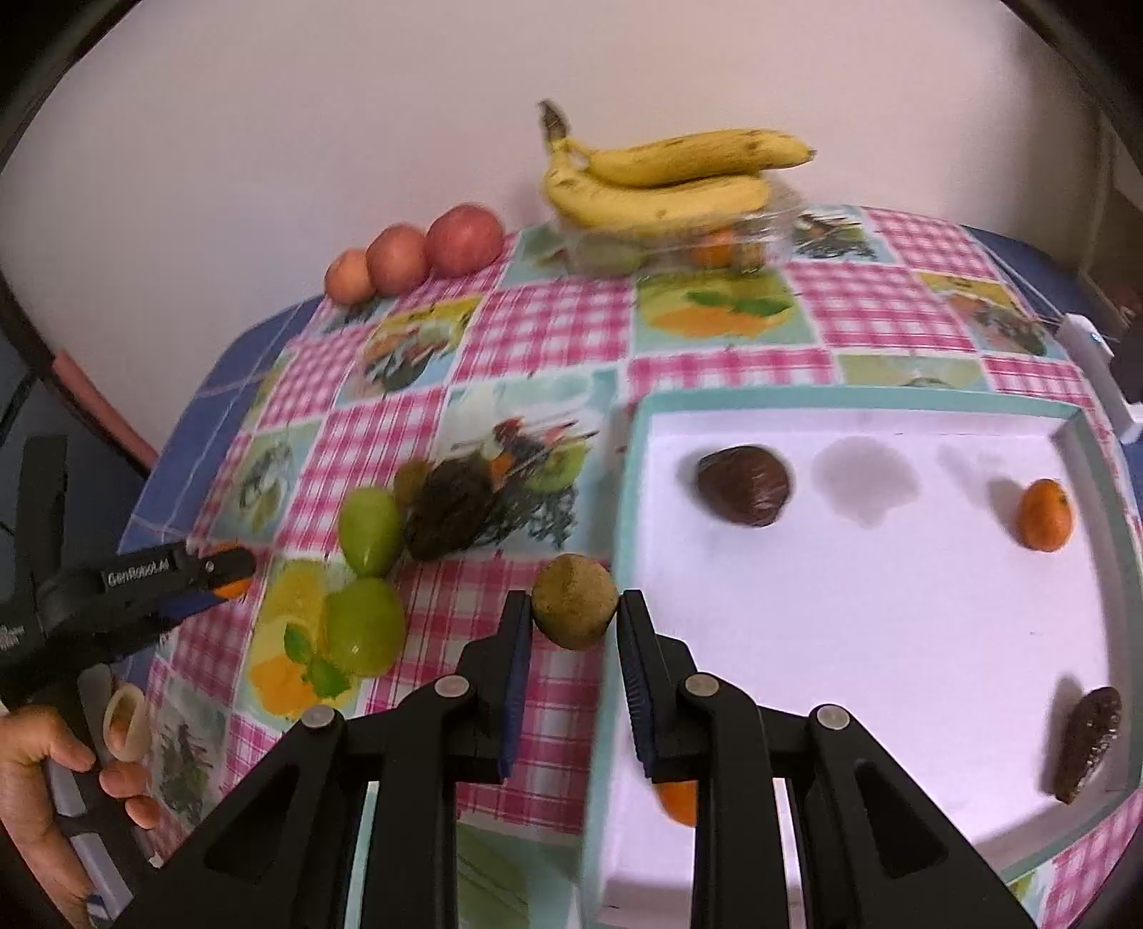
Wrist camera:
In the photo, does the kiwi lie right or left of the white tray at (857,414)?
left
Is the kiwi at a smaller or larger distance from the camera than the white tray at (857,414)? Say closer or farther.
closer
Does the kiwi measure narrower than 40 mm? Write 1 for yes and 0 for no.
1
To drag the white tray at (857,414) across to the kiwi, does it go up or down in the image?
down
